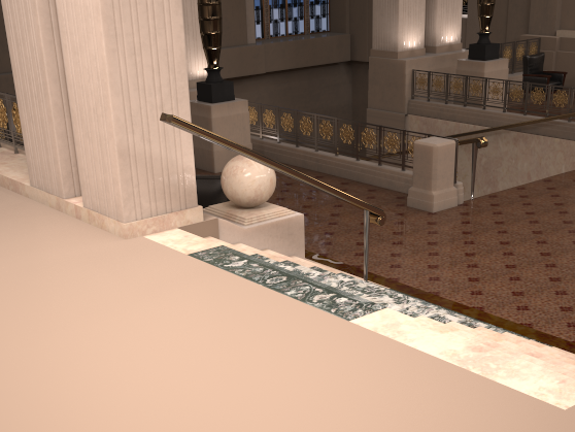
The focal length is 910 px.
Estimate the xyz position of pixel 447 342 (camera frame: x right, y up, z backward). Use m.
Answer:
(0.92, -0.72, -5.16)

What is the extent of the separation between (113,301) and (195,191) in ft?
6.19

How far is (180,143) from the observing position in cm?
750

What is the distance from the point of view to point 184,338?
534 centimetres

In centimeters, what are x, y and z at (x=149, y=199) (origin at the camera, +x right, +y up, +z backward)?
(-110, 12, -741)

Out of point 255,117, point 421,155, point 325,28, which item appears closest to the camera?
point 421,155

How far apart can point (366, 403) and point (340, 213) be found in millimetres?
6995

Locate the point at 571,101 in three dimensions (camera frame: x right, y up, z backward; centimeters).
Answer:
(454, 178, -1512)

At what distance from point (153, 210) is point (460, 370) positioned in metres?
3.42

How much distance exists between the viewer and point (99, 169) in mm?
7428

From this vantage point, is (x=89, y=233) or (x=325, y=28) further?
(x=325, y=28)

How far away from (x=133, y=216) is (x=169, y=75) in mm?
1106

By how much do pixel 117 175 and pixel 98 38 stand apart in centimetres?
99

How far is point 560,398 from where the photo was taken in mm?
4455

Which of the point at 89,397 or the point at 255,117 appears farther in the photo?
the point at 255,117

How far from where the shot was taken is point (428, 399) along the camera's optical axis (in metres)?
4.49

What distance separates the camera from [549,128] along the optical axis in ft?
50.6

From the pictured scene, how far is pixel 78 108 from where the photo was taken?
748 cm

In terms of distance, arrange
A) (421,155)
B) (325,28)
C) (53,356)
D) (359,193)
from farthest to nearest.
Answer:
(325,28)
(359,193)
(421,155)
(53,356)

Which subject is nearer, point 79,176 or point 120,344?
point 120,344

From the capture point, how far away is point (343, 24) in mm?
25829

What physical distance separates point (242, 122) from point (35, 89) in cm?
602

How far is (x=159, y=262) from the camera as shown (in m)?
6.73
